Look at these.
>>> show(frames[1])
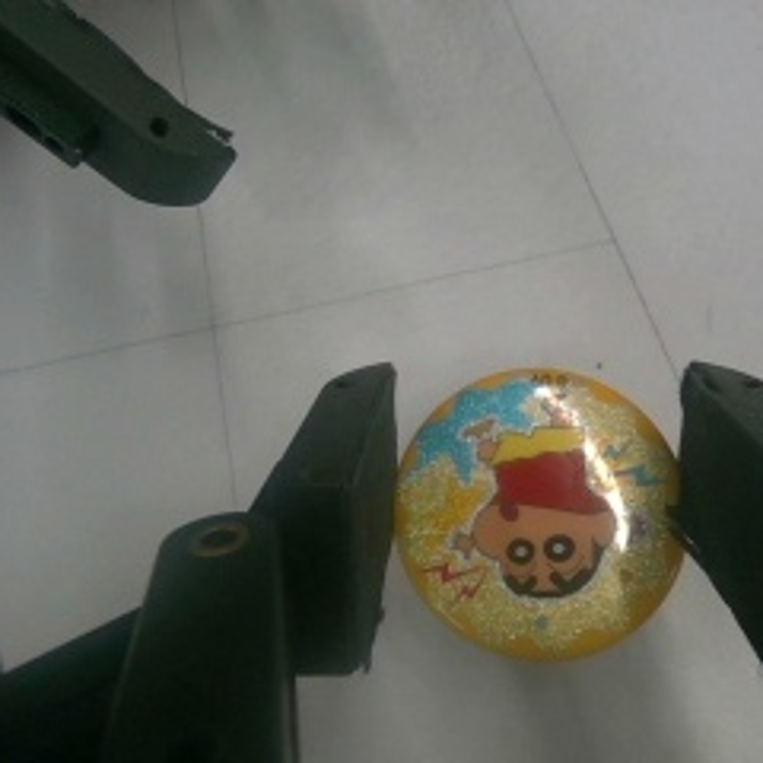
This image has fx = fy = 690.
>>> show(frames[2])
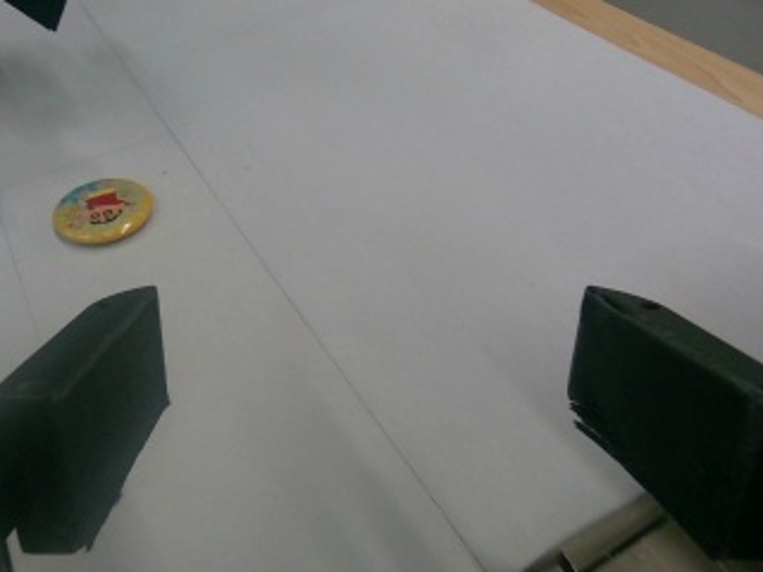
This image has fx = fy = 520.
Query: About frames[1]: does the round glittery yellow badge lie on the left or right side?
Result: right
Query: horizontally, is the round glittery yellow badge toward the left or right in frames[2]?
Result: left
